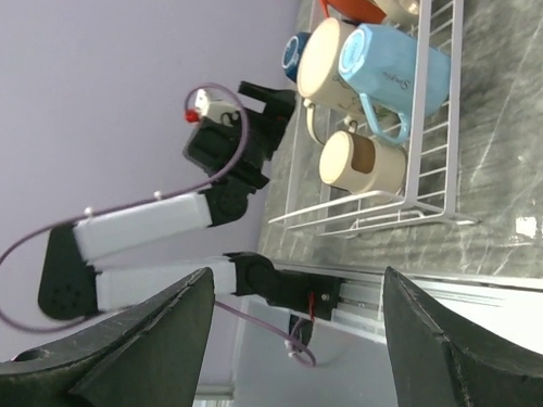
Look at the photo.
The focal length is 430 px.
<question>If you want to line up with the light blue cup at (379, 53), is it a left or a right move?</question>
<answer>right</answer>
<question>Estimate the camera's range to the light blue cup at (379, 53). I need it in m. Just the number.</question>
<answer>0.435</answer>
